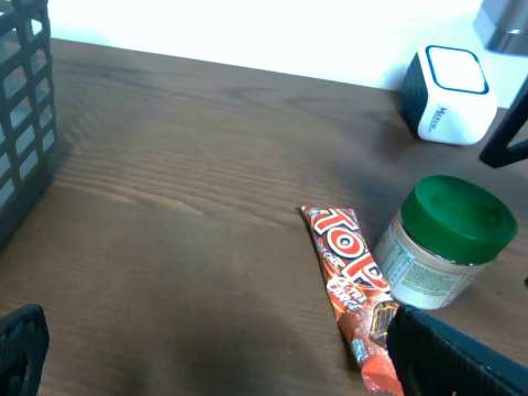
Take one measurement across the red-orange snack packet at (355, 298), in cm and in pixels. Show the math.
Physical span ≈ 4.1 cm
Edges: (333, 306), (388, 288)
Span in pixels = sqrt((388 - 333)^2 + (306 - 288)^2) = 58 px
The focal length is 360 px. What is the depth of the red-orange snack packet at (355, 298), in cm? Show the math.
Depth = focal length * physical span / span in pixels = 360 * 4.1 / 58 = 25.4 cm
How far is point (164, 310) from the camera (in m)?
0.250
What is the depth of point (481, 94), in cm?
42.4
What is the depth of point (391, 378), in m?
0.206
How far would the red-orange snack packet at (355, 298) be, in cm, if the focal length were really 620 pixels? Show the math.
Depth = focal length * physical span / span in pixels = 620 * 4.1 / 58 = 43.8 cm
